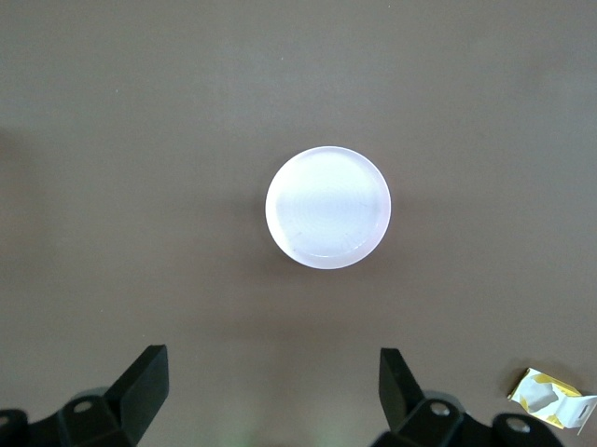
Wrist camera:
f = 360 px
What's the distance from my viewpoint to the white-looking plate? Looks like 548 mm.
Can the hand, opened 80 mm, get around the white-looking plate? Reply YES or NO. NO
